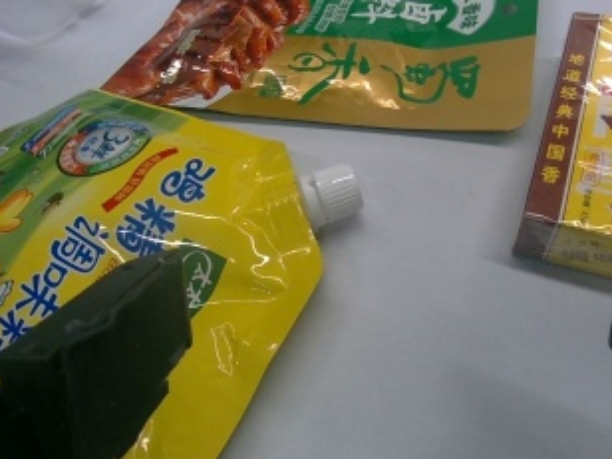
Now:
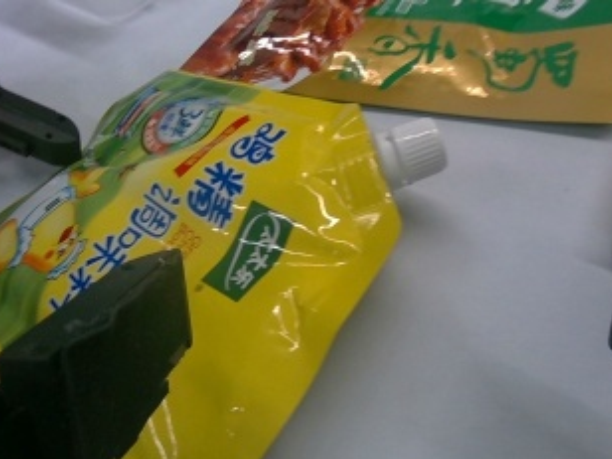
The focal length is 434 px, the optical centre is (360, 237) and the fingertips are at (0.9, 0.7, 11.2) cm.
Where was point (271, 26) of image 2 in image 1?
[193, 45]
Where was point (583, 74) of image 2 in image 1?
[484, 86]
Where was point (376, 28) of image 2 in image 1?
[295, 46]
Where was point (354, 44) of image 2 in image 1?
[274, 62]
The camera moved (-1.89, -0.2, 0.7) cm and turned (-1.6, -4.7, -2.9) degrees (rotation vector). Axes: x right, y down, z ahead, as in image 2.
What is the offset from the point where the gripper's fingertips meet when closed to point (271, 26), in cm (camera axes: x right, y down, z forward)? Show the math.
In image 1: (193, 45)
Lens distortion: small
With the camera's turn undone = (193, 45) rotated by (1.6, 4.7, 2.9) degrees = (241, 28)
Disparity in x = 241 - 271 = -30 px
Pixels from centre = 241 - 360 = -119 px
Depth = (focal length * move right - pixels from centre * move ahead) / disparity = (434 * (-1.89) - (-119) * 0.7) / (-30) = (-820.26 - (-83.3)) / (-30) = -736.96 / (-30) = 24.6 cm
Right of the camera ~ -5.1 cm
Down from the camera ~ -12.1 cm
From the fingertips = (right, down, depth) - fingertips = (-5.1, -12.1, 24.6) - (0.9, 0.7, 11.2) = (-6.0, -12.8, 13.4) cm
If I closed now, would that point be between the fingertips? no
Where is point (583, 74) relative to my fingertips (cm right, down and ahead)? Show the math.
In image 1: (484, 86)
Lens distortion: small
With the camera's turn undone = (484, 86) rotated by (1.6, 4.7, 2.9) degrees = (533, 75)
Disparity in x = 533 - 583 = -50 px
Pixels from centre = 533 - 360 = 173 px
Depth = (focal length * move right - pixels from centre * move ahead) / disparity = (434 * (-1.89) - 173 * 0.7) / (-50) = (-820.26 - 121.1) / (-50) = -941.36 / (-50) = 18.8 cm
Right of the camera = (x - centre x) * depth / focal length = (583 - 360) * 18.8 / 434 = 9.7 cm
Down from the camera = (y - centre y) * depth / focal length = (74 - 237) * 18.8 / 434 = -7.1 cm
From the fingertips = (right, down, depth) - fingertips = (9.7, -7.1, 18.8) - (0.9, 0.7, 11.2) = (8.8, -7.8, 7.6) cm
If I closed now, would that point be between the fingertips? no
